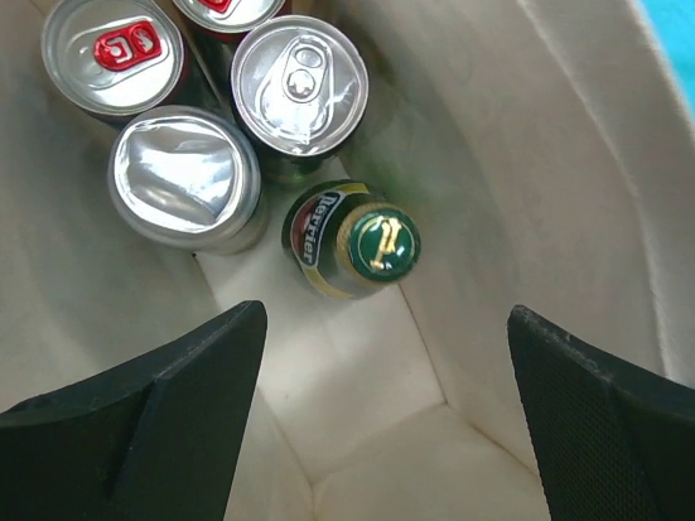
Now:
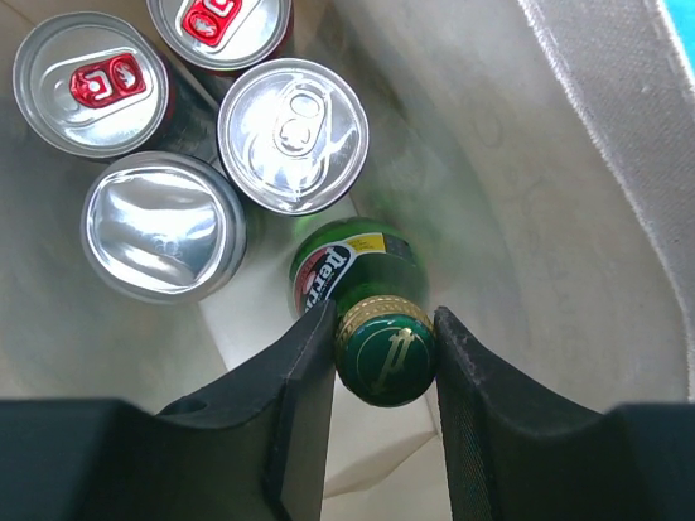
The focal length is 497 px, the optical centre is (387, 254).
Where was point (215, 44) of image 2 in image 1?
[223, 11]
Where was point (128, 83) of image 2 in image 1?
[146, 48]
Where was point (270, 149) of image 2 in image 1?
[280, 97]
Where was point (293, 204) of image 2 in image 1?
[302, 147]
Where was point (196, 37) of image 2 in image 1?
[206, 4]
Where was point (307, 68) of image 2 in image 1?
[309, 26]
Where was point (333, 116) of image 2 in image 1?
[335, 68]
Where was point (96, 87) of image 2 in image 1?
[117, 52]
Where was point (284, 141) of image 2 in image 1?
[292, 89]
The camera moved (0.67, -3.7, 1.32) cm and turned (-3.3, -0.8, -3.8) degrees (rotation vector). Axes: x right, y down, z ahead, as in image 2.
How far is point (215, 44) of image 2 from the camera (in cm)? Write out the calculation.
Same point in image 1: (223, 11)
Lens distortion: small
Corrected for the turn = (223, 11) rotated by (3.3, 0.8, 3.8) degrees = (244, -35)
Disparity in y = -35 − 44 = -79 px
Pixels from centre = -35 − 254 = -289 px
Depth = (focal length × move down − pixels from centre × move ahead) / disparity = (497 × (-3.7) − (-289) × 1.32) / (-79) = (-1838.9 − (-381.48)) / (-79) = -1457.42 / (-79) = 18.4 cm
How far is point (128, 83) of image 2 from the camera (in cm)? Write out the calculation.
Same point in image 1: (146, 48)
Lens distortion: small
Corrected for the turn = (146, 48) rotated by (3.3, 0.8, 3.8) degrees = (164, -1)
Disparity in y = -1 − 83 = -84 px
Pixels from centre = -1 − 254 = -255 px
Depth = (focal length × move down − pixels from centre × move ahead) / disparity = (497 × (-3.7) − (-255) × 1.32) / (-84) = (-1838.9 − (-336.6)) / (-84) = -1502.3 / (-84) = 17.9 cm
